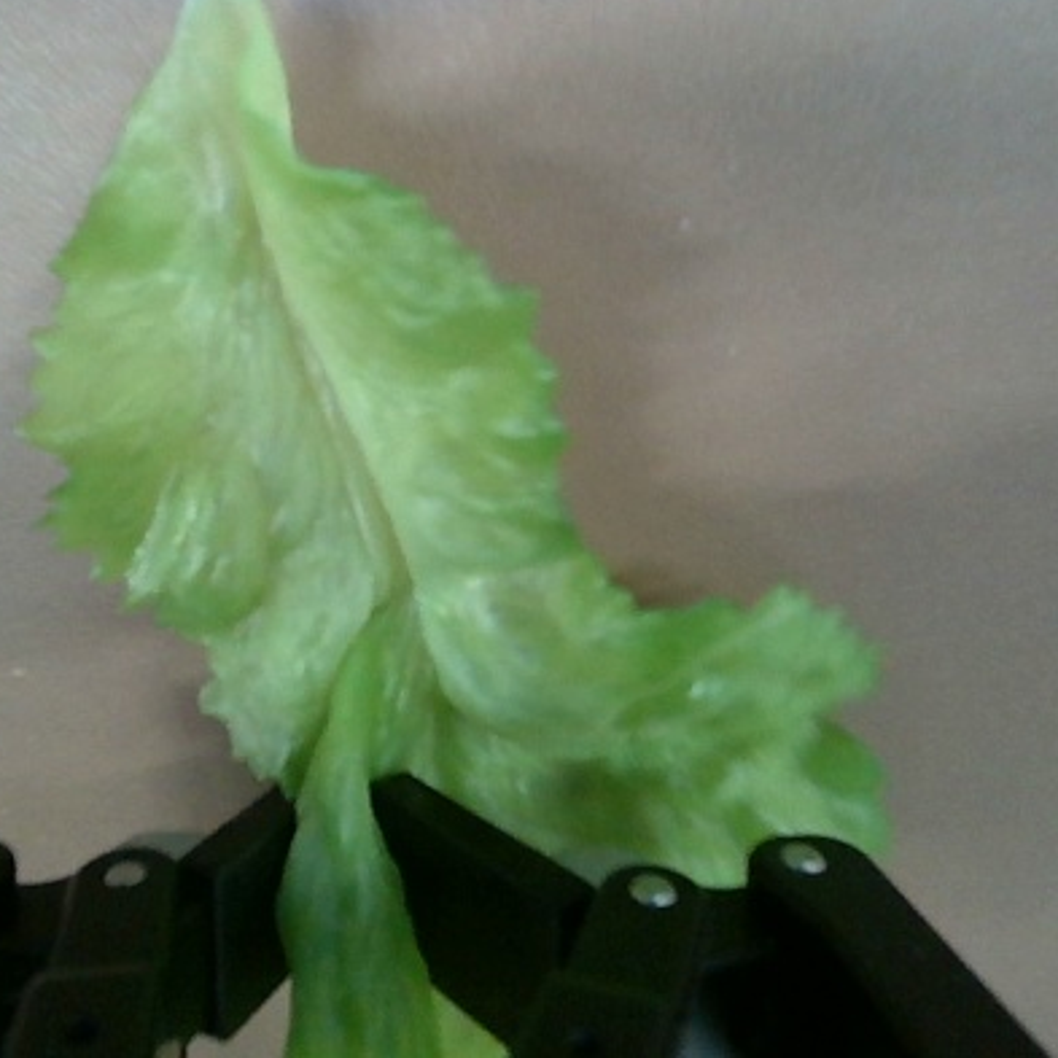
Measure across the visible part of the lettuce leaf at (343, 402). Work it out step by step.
True size: about 11.5 cm
Opposite edges: (164, 62), (582, 853)
Size in pixels = sqrt((582 - 164)^2 + (853 - 62)^2) = 895 px
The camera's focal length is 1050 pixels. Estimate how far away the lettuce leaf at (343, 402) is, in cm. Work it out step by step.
Distance from the camera = focal length * true size / size in pixels = 1050 * 11.5 / 895 = 13.5 cm
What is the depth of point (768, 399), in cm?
14.3
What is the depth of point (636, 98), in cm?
13.3
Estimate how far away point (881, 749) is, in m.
0.155
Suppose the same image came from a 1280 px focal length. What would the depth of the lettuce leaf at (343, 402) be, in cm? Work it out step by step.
Distance from the camera = focal length * true size / size in pixels = 1280 * 11.5 / 895 = 16.4 cm
